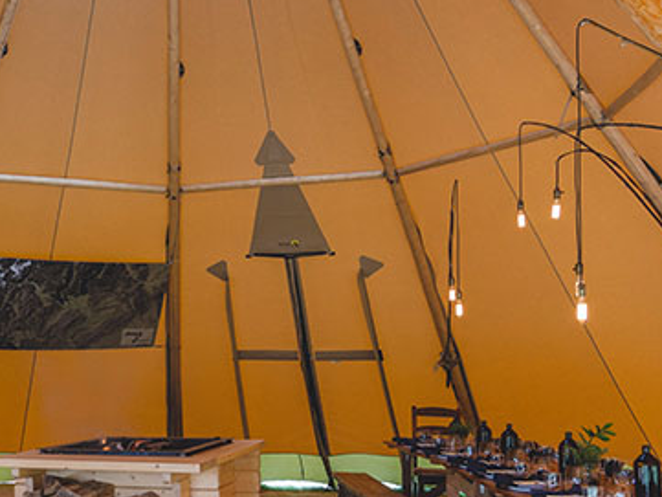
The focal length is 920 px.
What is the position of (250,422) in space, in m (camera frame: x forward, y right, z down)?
(9.29, -0.83, 1.77)

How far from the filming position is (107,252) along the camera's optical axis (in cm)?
866

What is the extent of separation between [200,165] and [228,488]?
3.36 m

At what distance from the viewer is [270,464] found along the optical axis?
9.61 meters

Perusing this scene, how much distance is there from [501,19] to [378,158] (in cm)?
186

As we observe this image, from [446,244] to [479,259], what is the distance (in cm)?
31

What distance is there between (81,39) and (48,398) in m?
3.54

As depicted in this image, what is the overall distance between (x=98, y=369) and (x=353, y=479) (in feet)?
10.5

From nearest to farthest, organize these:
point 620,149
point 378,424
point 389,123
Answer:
point 620,149
point 389,123
point 378,424

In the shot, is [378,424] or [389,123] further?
[378,424]

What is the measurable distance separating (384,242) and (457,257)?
0.70 meters

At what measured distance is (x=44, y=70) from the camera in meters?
7.54

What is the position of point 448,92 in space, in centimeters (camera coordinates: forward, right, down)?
(727, 81, -113)

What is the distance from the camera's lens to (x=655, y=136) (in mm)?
6470

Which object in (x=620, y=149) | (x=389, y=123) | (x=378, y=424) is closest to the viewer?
(x=620, y=149)

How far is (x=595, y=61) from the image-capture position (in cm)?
636

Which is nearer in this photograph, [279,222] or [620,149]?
[620,149]

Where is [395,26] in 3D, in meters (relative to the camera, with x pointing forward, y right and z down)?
(7.12, 0.41, -1.59)

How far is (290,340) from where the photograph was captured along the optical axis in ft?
29.1

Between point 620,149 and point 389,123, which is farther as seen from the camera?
point 389,123

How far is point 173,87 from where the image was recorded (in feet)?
25.8

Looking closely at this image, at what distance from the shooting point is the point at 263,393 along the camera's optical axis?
9147 mm

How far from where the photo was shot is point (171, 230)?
8.53 meters
